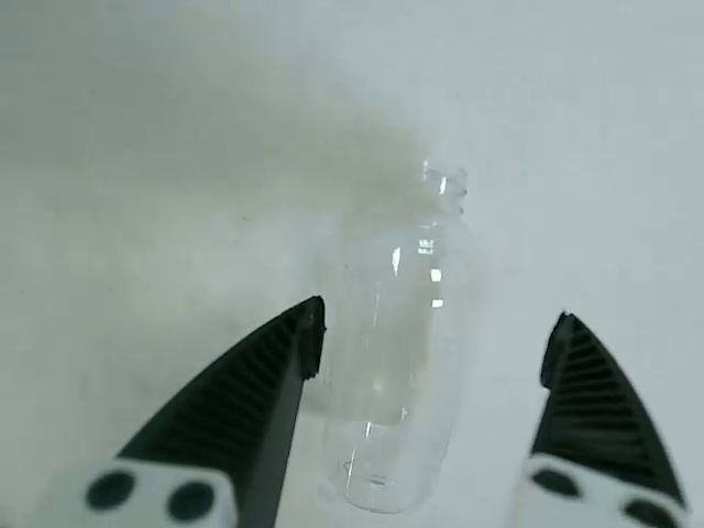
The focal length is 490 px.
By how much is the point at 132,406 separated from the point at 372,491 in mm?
101

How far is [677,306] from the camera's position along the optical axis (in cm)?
18.5

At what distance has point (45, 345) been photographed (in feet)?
0.587

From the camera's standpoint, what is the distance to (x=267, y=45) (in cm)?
15.3

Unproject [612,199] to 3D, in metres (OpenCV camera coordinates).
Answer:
(0.086, -0.022, 0.170)

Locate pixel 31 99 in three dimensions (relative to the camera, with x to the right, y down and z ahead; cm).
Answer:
(-10.2, -5.1, 15.3)

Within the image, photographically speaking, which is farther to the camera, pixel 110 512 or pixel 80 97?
pixel 80 97

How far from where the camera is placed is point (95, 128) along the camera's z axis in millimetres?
157

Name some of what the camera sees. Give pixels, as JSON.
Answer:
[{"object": "clear capless bottle", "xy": [405, 352]}]

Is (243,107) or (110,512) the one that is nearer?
(110,512)

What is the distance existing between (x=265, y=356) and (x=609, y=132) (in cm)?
13.1

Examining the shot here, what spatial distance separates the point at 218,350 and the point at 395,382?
0.221 ft

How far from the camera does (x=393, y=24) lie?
0.493 ft

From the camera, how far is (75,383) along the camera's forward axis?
0.185 metres

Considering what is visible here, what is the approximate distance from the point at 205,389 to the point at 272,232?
0.080 m

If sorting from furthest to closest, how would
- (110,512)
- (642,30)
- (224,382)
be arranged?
(642,30) > (224,382) > (110,512)

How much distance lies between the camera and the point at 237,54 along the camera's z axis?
154 mm

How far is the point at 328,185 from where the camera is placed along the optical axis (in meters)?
0.166
